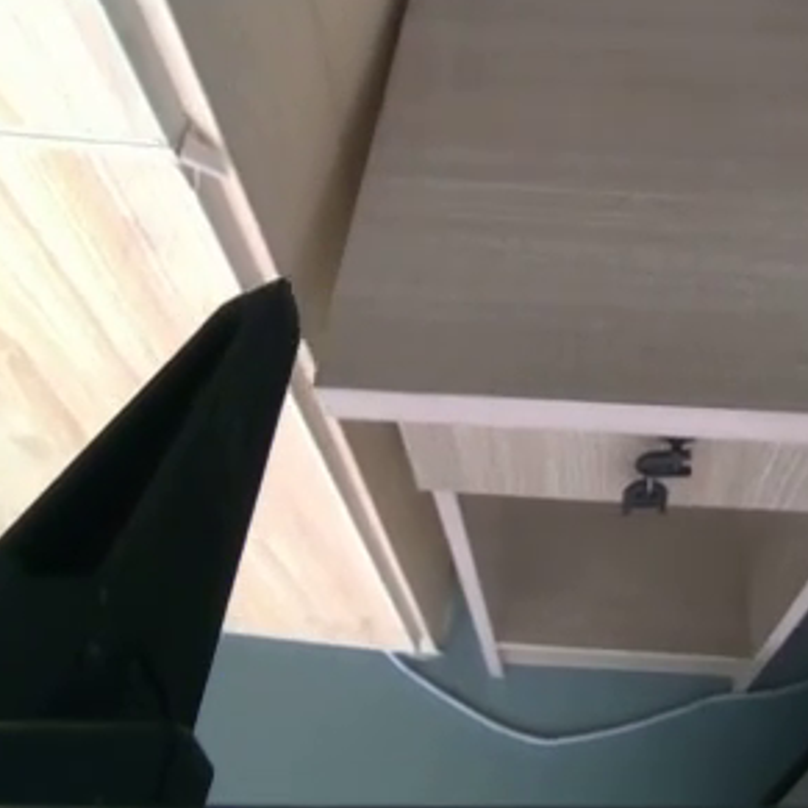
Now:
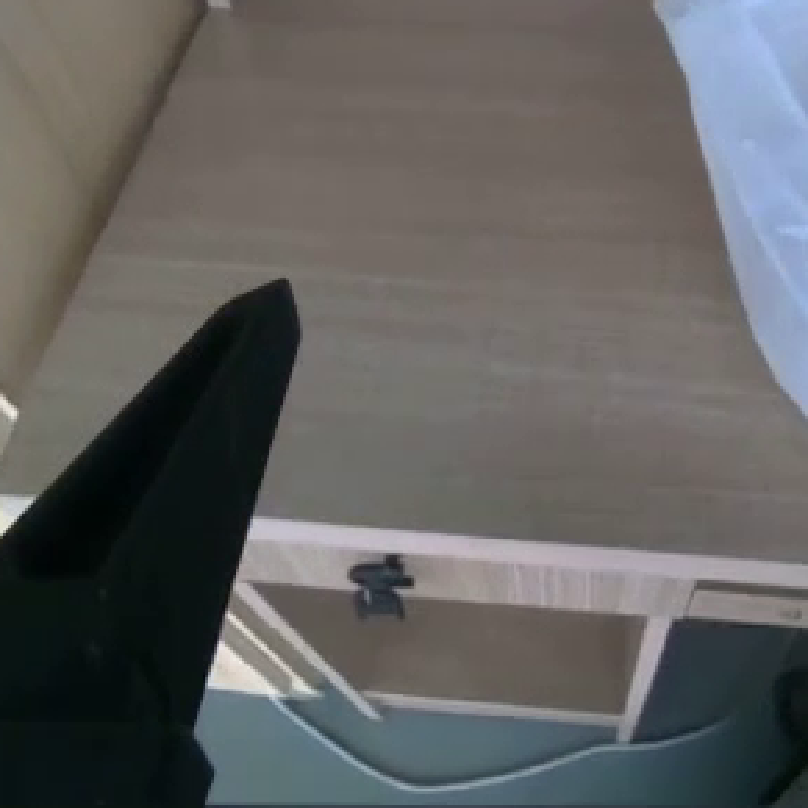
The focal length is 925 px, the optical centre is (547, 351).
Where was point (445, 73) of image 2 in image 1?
[658, 16]
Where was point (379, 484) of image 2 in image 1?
[682, 372]
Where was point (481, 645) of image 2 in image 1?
[607, 597]
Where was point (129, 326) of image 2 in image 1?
[414, 240]
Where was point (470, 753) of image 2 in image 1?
[592, 705]
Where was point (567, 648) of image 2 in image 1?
[690, 597]
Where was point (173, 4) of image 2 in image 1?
out of view
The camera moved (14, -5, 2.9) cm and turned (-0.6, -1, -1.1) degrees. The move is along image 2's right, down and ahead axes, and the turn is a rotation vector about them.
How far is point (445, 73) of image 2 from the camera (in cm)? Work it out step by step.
Match in image 1: (658, 16)
Lens distortion: small
Without the rotation = (658, 16) rotated by (0.6, 1, 1.1) degrees = (681, 7)
Disparity in x = 681 - 445 = 236 px
Pixels from centre = 681 - 547 = 134 px
Depth = (focal length · move right - pixels from centre · move ahead) / disparity = (925 · 14 - 134 · 2.9) / 236 = (12950 - 388.6) / 236 = 12561.4 / 236 = 53.2 cm
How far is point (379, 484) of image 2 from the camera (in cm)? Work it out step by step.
Match in image 1: (682, 372)
Lens distortion: small
Without the rotation = (682, 372) rotated by (0.6, 1, 1.1) degrees = (698, 365)
Disparity in x = 698 - 379 = 319 px
Pixels from centre = 698 - 547 = 151 px
Depth = (focal length · move right - pixels from centre · move ahead) / disparity = (925 · 14 - 151 · 2.9) / 319 = (12950 - 437.9) / 319 = 12512.1 / 319 = 39.2 cm
